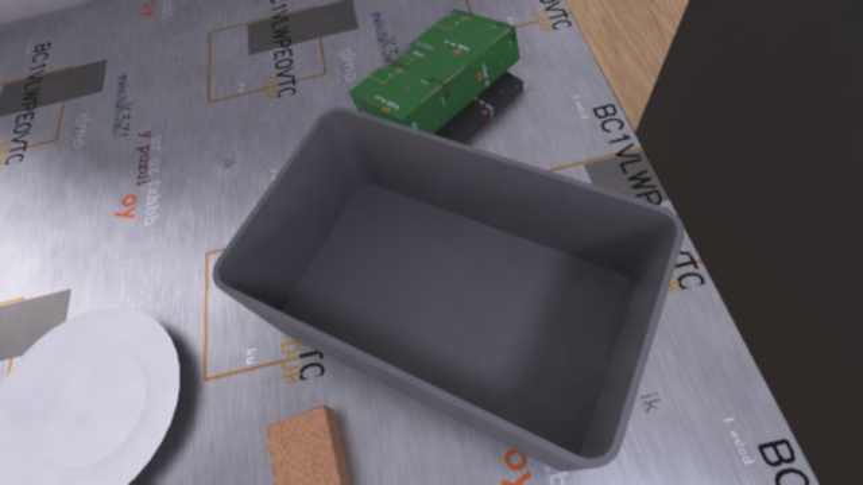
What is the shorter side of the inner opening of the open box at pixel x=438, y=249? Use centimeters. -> About 14.3 cm
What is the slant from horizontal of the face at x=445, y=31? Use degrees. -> About 14 degrees
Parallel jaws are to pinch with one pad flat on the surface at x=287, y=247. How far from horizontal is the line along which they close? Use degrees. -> About 0 degrees
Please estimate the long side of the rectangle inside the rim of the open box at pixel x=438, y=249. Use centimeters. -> About 24.0 cm
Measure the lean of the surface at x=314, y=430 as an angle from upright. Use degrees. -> About 90 degrees
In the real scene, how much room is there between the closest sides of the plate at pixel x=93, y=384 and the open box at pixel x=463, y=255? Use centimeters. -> About 7.3 cm
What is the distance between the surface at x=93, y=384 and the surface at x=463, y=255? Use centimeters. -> About 30.2 cm
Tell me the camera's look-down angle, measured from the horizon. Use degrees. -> About 63 degrees
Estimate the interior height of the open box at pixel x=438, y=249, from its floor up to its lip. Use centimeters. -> About 9.3 cm
